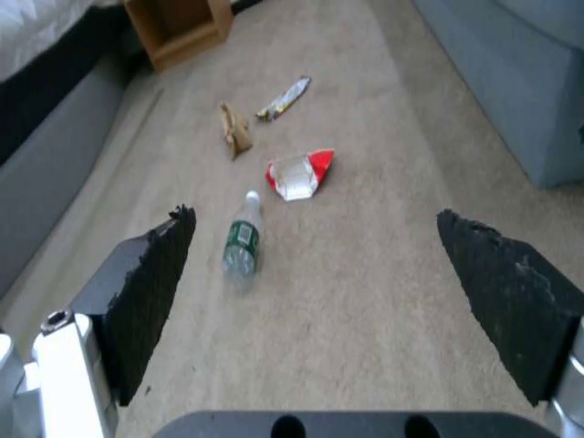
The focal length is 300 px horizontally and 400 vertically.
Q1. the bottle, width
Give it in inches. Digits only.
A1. 2.3

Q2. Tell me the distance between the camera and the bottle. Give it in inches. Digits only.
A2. 21.1

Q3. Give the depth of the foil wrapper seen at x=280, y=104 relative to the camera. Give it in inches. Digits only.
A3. 35.0

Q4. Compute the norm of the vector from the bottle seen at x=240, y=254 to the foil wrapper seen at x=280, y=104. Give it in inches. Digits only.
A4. 18.5

